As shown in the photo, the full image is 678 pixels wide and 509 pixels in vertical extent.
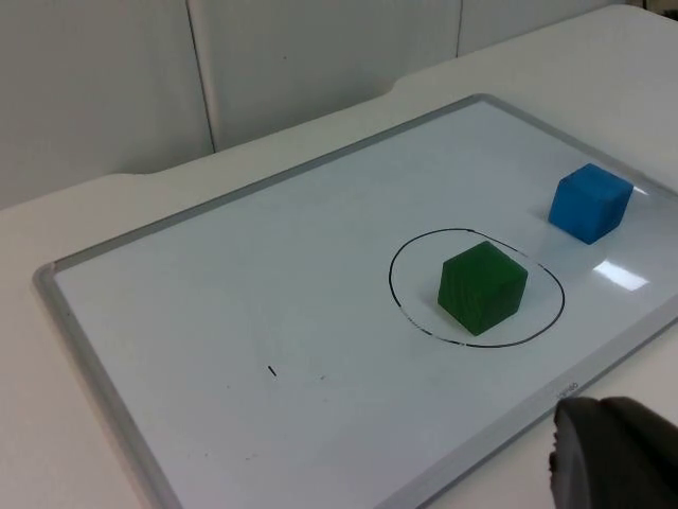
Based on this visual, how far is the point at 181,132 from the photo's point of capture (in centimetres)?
75.6

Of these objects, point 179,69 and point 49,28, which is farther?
point 179,69

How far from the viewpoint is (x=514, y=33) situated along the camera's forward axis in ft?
3.25

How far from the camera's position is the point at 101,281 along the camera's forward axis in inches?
23.29

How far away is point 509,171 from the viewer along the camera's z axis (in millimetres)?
710

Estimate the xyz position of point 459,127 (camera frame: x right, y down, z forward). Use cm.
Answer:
(14.0, -16.6, 78.4)

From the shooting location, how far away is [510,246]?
24.17 inches

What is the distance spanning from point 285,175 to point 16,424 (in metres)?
0.36

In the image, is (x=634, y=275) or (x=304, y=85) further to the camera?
(x=304, y=85)

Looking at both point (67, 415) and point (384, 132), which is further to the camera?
point (384, 132)

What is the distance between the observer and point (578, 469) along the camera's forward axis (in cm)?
10.2

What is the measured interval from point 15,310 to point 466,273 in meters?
0.39

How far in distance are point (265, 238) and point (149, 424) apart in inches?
8.76

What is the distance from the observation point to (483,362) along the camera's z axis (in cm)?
50.9

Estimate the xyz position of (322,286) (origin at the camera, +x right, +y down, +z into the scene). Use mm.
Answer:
(-18, 18, 577)

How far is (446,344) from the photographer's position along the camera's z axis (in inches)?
20.60

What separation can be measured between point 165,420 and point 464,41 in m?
0.70

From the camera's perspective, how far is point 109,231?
0.65 metres

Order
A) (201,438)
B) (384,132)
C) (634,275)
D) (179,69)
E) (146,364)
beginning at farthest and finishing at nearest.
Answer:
(384,132)
(179,69)
(634,275)
(146,364)
(201,438)

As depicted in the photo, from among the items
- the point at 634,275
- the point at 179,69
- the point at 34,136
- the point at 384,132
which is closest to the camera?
the point at 634,275

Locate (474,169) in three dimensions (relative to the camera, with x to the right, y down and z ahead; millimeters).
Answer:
(144, -106, 715)

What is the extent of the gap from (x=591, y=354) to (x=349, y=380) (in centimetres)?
19.2

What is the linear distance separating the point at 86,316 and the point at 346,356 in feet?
0.75
